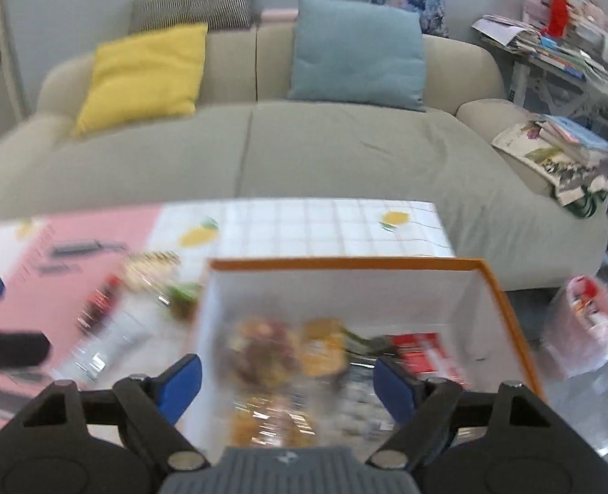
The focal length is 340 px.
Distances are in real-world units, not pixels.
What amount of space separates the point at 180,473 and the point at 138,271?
45.2 cm

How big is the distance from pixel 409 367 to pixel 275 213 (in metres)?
0.356

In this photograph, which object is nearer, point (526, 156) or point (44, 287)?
point (44, 287)

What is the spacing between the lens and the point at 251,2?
107.5 centimetres

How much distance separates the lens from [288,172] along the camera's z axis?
70.6cm

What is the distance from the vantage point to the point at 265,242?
531mm

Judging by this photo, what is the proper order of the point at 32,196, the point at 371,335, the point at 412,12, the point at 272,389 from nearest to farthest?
the point at 272,389 → the point at 371,335 → the point at 32,196 → the point at 412,12

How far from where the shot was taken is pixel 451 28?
115.7cm

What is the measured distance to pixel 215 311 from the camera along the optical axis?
0.345 metres

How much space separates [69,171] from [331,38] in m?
0.881

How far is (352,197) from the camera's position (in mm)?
644

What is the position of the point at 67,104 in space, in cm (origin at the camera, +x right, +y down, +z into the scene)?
(-95.0, -61.3, 108.6)

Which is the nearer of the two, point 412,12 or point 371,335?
point 371,335

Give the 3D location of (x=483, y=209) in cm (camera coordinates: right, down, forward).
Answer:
(39.3, -8.9, 68.6)

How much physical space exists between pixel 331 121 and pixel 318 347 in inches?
28.27

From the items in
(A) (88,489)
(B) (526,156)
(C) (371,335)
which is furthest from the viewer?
(B) (526,156)

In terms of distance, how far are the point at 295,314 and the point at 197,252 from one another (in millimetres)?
220

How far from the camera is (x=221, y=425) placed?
0.304 meters

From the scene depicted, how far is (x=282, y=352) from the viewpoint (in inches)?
12.77

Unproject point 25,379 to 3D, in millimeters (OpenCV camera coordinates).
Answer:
(-368, 165, 321)

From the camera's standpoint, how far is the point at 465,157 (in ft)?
2.519

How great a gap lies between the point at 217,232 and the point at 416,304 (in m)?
0.330
